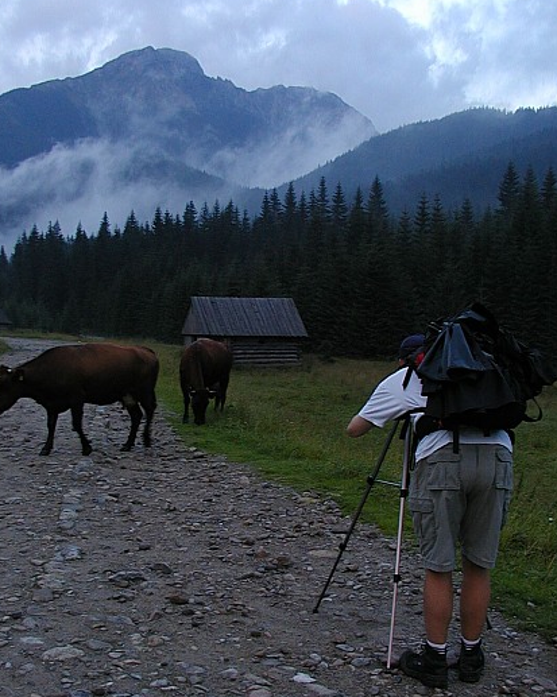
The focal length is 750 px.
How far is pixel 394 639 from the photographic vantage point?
205 inches

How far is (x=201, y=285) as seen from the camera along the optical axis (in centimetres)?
7659

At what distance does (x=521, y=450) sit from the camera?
19.1 meters

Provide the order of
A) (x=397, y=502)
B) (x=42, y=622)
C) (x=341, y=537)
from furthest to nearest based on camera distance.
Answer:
(x=397, y=502) → (x=341, y=537) → (x=42, y=622)

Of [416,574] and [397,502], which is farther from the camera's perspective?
[397,502]

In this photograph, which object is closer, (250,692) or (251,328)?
(250,692)

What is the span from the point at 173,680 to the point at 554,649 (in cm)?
261

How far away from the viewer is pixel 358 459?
12465mm

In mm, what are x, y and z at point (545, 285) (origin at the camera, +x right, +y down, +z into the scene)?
(20524, -4874, 57962)

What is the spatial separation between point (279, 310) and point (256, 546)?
39.2 m

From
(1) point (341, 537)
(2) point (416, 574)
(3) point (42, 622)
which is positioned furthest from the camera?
(1) point (341, 537)

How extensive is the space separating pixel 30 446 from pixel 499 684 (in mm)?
9531

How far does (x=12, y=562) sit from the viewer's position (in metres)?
6.50

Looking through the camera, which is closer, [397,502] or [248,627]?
[248,627]

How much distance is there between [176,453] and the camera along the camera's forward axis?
12526mm

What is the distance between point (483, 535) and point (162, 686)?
2084mm

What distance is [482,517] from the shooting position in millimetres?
4512

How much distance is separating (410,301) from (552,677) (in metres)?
57.6

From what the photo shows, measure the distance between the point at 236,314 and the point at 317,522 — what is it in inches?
1448

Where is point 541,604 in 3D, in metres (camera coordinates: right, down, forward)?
(2.10, 2.04, 6.02)

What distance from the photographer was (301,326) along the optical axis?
45671 millimetres

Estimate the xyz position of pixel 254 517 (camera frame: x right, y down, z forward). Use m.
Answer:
(-0.27, 1.90, 8.49)

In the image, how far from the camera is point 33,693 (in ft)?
13.7
